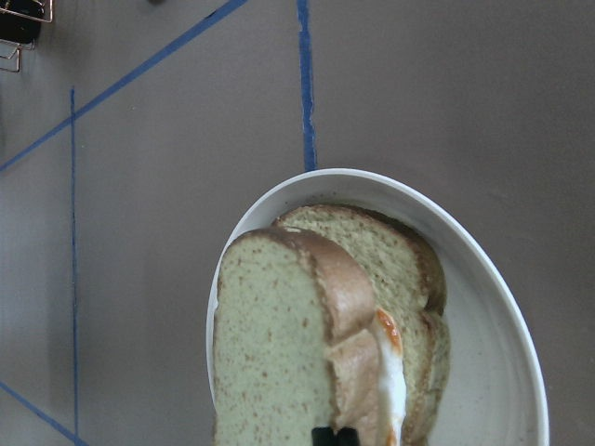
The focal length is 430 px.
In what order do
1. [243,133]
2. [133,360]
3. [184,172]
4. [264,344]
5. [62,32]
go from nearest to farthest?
[264,344] < [243,133] < [184,172] < [133,360] < [62,32]

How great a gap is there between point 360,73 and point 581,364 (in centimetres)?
17.3

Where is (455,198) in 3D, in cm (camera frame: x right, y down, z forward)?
(7.3, -1.1, 20.1)

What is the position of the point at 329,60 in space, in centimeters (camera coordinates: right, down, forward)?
(1.8, -9.5, 25.5)

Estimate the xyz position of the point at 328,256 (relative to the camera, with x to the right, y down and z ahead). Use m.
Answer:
(0.011, 0.013, 0.162)

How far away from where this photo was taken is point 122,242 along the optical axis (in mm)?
446

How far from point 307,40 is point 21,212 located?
0.651 m

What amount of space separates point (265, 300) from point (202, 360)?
19.7 centimetres

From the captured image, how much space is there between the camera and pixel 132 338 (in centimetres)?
42.6

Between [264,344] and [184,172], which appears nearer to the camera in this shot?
[264,344]

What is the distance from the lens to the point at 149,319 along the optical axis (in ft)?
1.321

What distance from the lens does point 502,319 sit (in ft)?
0.586

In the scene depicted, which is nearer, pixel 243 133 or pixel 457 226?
pixel 457 226

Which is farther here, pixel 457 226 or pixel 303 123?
pixel 303 123

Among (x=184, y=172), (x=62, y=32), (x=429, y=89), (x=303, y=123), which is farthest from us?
(x=62, y=32)

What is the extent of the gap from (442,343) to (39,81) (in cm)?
70.6

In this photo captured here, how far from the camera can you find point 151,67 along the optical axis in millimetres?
407

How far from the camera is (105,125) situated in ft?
1.566

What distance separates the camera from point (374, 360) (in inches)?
6.27

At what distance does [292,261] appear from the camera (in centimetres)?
16.2

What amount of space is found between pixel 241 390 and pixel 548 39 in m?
0.194

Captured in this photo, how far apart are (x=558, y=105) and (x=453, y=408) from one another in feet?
0.453

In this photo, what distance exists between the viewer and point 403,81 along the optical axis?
0.221 meters
